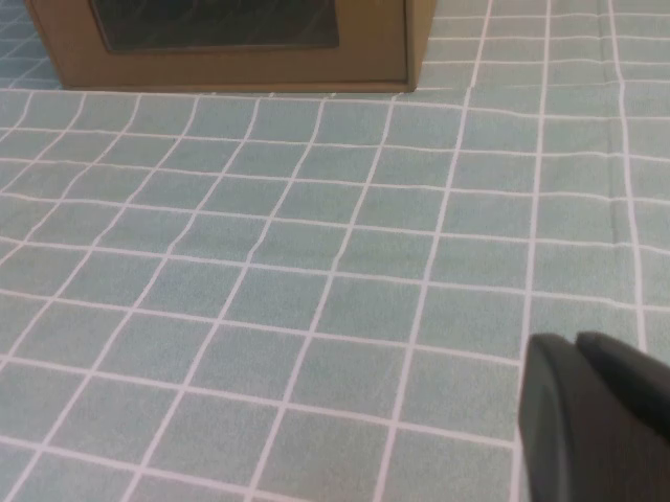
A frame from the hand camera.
camera to the point at (179,104) distance pls

19.1 inches

Report the depth value at the point at (562,362).

3.9 inches

Report the depth value at the point at (488,73).

18.0 inches

Looking at this photo, what's the depth of the point at (214,180)?

15.9 inches

How far does the point at (81,219) lie from the point of view of this shot?

15.3 inches

What depth does the camera see the point at (424,474) at?

9.4 inches

From the point at (562,362), how far is the point at (424,474)?

6.0 inches

Camera distance of the point at (662,249)?

12.1 inches

